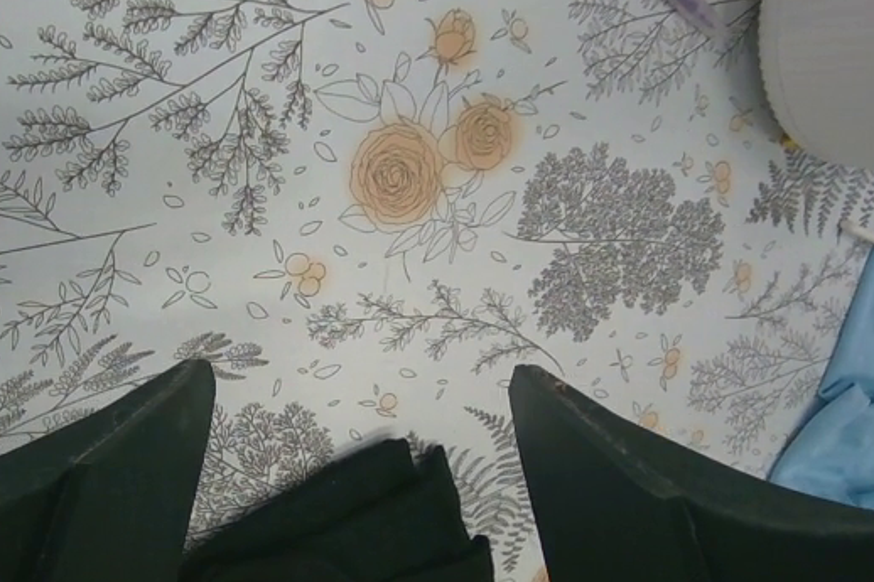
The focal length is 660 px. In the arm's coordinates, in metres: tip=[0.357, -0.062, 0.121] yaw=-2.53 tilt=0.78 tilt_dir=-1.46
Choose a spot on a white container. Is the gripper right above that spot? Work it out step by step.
White container: at (839, 22)
Where the gripper would land: (243, 293)
Error right in the image ≈ 0.224 m
Error up in the image ≈ 0.100 m
Image right, in the arm's axes = (cos(yaw), sin(yaw)) = (cos(-2.53), sin(-2.53)) = (-0.819, -0.574)
Image up, in the arm's axes = (-sin(yaw), cos(yaw)) = (0.574, -0.819)
Move = error right * image right + error up * image up = 0.224 * (-0.819, -0.574) + 0.100 * (0.574, -0.819) = (-0.126, -0.210) m
New position = tip + move = (0.357, -0.062) + (-0.126, -0.210) = (0.231, -0.272) m
Length of the move = sqrt((-0.126)^2 + (-0.210)^2) = 0.245 m
Lined up (within 0.02 m)? 0.245 >= 0.02, so no
